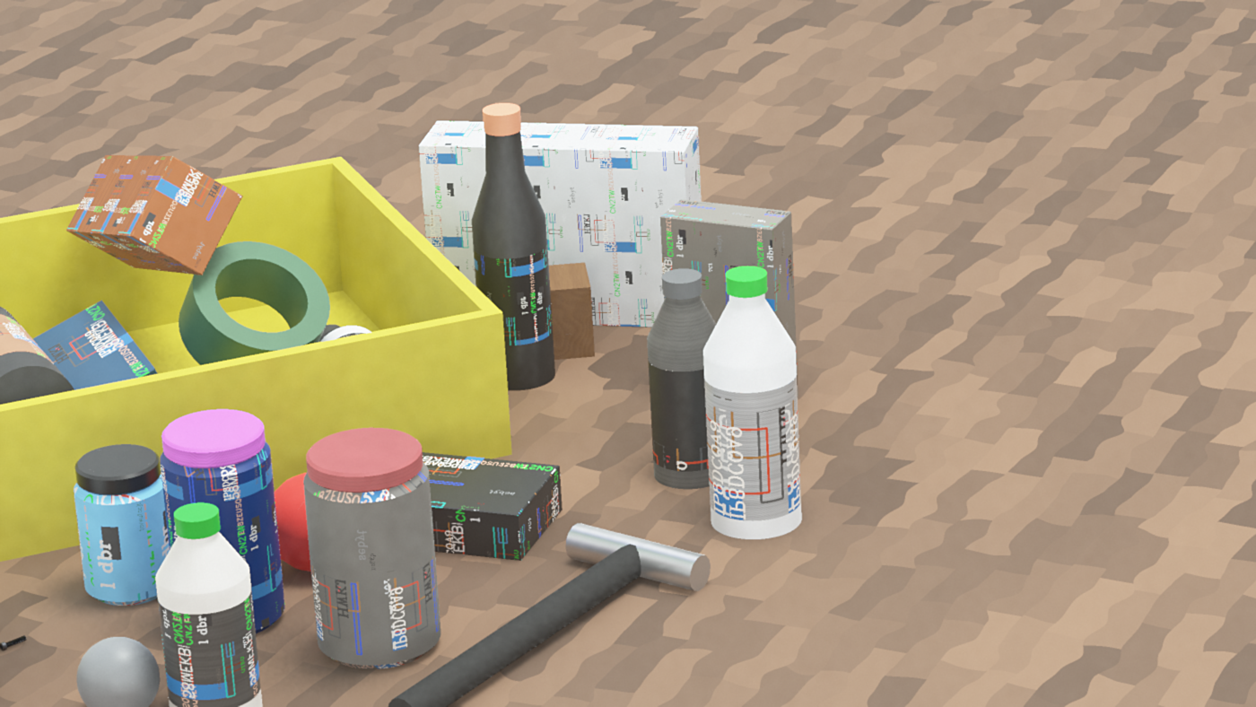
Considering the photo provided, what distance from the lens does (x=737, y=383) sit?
288.2 centimetres

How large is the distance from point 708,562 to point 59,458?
0.495m

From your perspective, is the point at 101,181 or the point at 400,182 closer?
the point at 101,181

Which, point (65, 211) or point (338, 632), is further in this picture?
point (65, 211)

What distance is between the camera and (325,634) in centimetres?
276.9

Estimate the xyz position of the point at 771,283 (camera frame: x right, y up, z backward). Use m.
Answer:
(0.112, 0.055, -3.089)

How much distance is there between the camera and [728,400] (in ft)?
9.483

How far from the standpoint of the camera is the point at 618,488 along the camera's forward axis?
119.03 inches

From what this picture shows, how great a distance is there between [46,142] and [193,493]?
3.695ft

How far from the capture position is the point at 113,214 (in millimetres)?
3166

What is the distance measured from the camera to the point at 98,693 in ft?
8.810

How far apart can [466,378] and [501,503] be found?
0.545 feet

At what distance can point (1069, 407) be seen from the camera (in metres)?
3.121

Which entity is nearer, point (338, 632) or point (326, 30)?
point (338, 632)

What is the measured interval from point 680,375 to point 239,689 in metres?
0.471

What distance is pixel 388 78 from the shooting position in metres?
3.951

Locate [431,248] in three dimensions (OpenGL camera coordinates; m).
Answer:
(-0.158, 0.084, -3.178)
